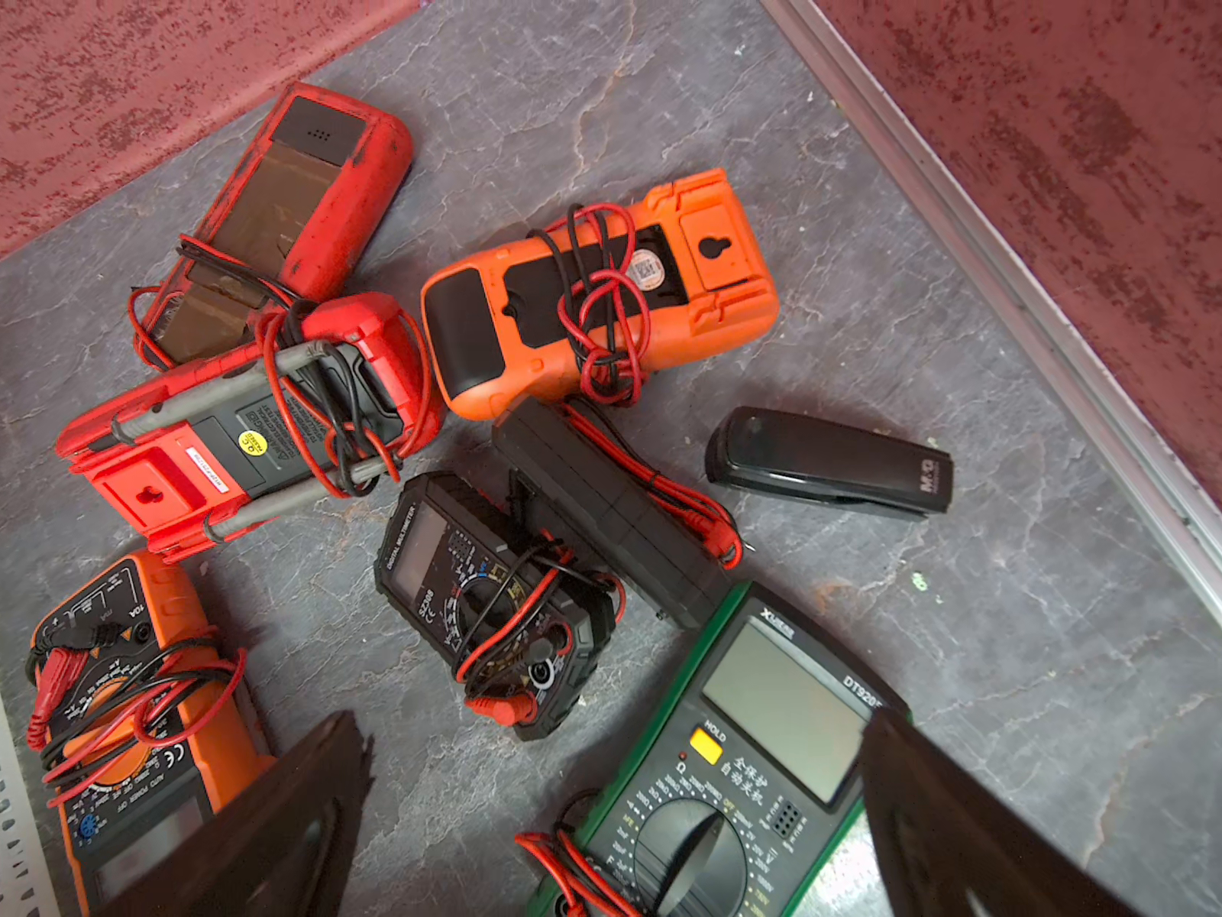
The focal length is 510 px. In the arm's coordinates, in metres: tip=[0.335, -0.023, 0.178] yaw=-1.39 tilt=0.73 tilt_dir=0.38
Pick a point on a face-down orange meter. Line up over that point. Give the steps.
Face-down orange meter: at (518, 329)
Going straight down, the gripper lands at: (664, 649)
Gap right in the image ≈ -0.061 m
Gap up in the image ≈ 0.136 m
Image right, in the arm's axes = (cos(yaw), sin(yaw)) = (cos(-1.39), sin(-1.39)) = (0.180, -0.984)
Image up, in the arm's axes = (-sin(yaw), cos(yaw)) = (0.984, 0.180)
Move = gap right × image right + gap up × image up = -0.061 × (0.180, -0.984) + 0.136 × (0.984, 0.180) = (0.123, 0.085) m
New position = tip + move = (0.335, -0.023) + (0.123, 0.085) = (0.458, 0.062) m
Length of the move = √(0.123² + 0.085²) = 0.150 m
Already lined up (within 0.02 m)? 0.150 ≥ 0.02, so no
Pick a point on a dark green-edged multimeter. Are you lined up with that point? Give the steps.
Dark green-edged multimeter: at (727, 810)
Going straight down, the gripper lands at: (664, 649)
Gap right in the image ≈ 0.027 m
Gap up in the image ≈ -0.054 m
Image right, in the arm's axes = (cos(yaw), sin(yaw)) = (cos(-1.39), sin(-1.39)) = (0.180, -0.984)
Image up, in the arm's axes = (-sin(yaw), cos(yaw)) = (0.984, 0.180)
Move = gap right × image right + gap up × image up = 0.027 × (0.180, -0.984) + (-0.054) × (0.984, 0.180) = (-0.048, -0.036) m
New position = tip + move = (0.335, -0.023) + (-0.048, -0.036) = (0.287, -0.059) m
Length of the move = √((-0.048)² + (-0.036)²) = 0.060 m
Lined up (within 0.02 m)? 0.060 ≥ 0.02, so no
